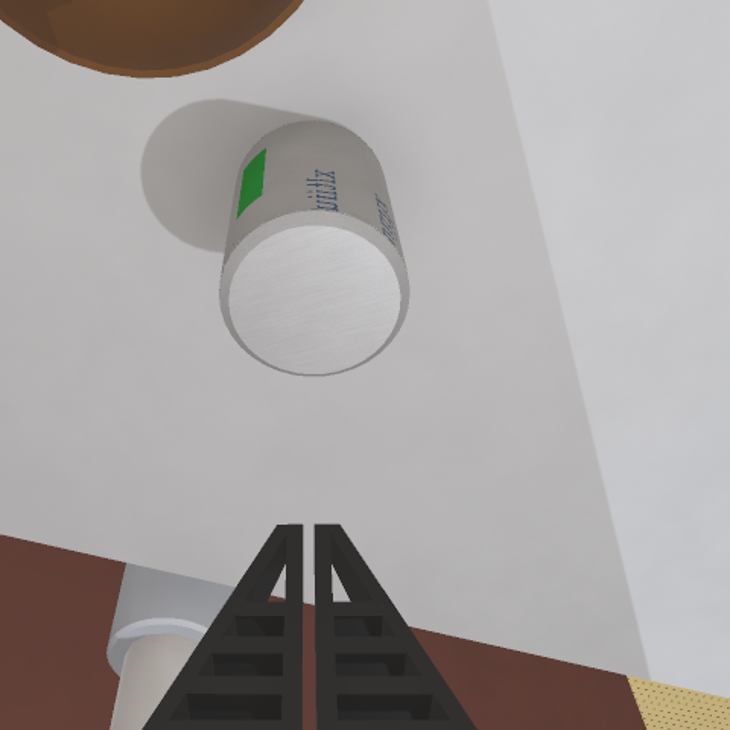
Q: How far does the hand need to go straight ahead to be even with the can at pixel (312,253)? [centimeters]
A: 17.7 cm
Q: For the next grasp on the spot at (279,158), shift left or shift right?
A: left
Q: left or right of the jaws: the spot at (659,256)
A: right
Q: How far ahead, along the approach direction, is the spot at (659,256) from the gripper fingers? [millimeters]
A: 288 mm
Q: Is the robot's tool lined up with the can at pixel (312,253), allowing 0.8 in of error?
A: no
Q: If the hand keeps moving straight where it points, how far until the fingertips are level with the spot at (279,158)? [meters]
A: 0.241 m
